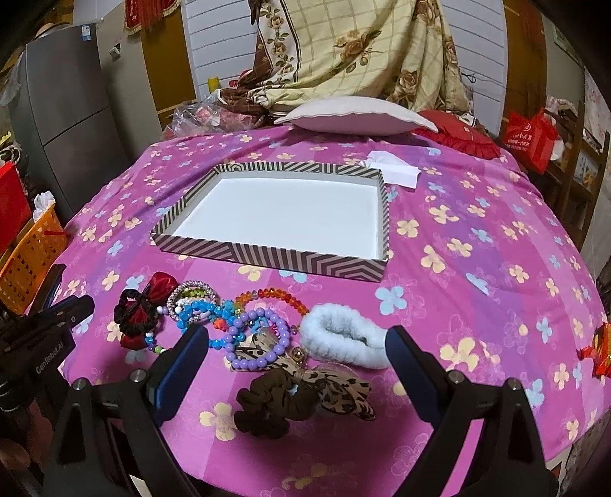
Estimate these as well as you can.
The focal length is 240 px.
The pillow @ <355, 115> appears at a camera distance of 489 mm.
Of the black scrunchie @ <139, 306> and the brown leopard scrunchie @ <298, 398>, the shallower in depth is the brown leopard scrunchie.
In this image, the depth of pixel <219, 397> is roughly 182 mm.
From the lens, pixel <222, 93> is about 830 mm away.
The camera sees the white fluffy scrunchie @ <344, 338> at a depth of 170 mm.
The distance from the camera to pixel <302, 233> is 322 mm.
The distance between the camera and the striped tray @ <267, 254> comes out to 265 mm.
